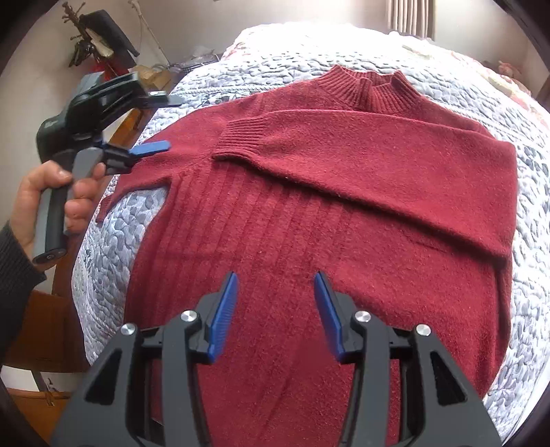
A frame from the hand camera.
Query: Point to a quilted bedspread, then give the depth in millimeters. Answer none if you can't see it.
Result: column 113, row 234, 259 mm
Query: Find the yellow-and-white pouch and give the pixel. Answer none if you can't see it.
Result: none
Query: how far is it the surface at column 168, row 302 to the surface at column 187, row 60
(in millimeters) Just the number.
Result: 2370
Query: What's the distance to the red sweater at column 309, row 213 from the camera position, in millimeters? Just the number. Answer none if you can't see it.
Result: 221
Query: Looking at this photo, what's the depth of the surface at column 293, row 53, in millimeters? Just the number.
Result: 332
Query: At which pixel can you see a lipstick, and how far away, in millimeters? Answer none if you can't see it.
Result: none
